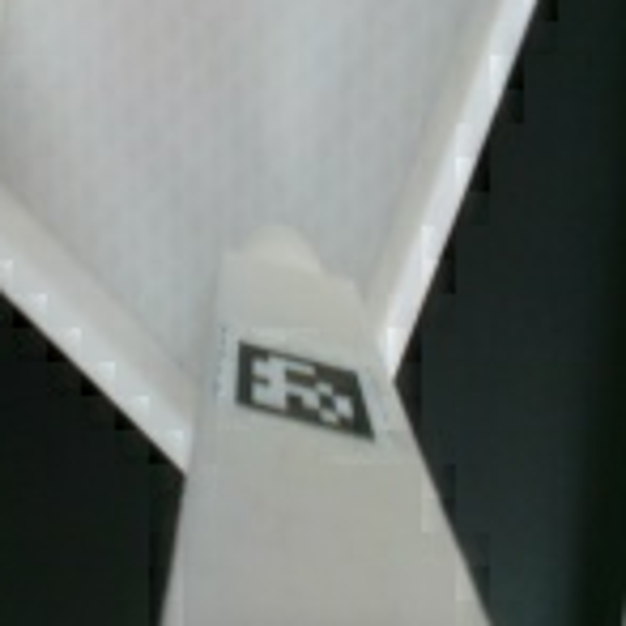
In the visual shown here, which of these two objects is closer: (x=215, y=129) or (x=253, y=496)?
(x=253, y=496)

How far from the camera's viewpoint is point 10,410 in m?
0.19

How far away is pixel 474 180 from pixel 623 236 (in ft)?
0.14

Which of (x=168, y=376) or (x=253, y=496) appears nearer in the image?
(x=253, y=496)

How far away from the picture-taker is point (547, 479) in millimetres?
204

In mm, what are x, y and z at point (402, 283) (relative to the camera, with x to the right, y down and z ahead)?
(22, -4, 167)

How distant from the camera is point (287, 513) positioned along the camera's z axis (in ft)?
0.26

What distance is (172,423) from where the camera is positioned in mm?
166

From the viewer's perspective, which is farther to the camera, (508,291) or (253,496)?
(508,291)

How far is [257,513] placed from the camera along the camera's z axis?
7.8 centimetres

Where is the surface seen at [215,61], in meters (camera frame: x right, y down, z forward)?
(-0.026, -0.038, 0.181)

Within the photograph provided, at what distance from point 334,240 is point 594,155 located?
0.07 metres

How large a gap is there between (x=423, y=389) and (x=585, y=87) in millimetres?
63

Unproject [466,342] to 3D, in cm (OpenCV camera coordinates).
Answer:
(4.4, 0.5, 19.7)

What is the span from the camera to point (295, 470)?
8.4 cm

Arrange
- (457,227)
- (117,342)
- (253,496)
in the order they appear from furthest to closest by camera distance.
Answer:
(457,227), (117,342), (253,496)

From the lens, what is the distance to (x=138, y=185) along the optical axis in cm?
18.3

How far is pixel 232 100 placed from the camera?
0.18m

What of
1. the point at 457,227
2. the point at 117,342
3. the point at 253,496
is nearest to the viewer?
the point at 253,496

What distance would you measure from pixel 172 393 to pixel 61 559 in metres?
0.05

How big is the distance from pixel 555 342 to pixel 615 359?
0.057 ft

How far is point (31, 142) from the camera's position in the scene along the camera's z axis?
0.18 m

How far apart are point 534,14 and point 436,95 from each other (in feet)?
0.10
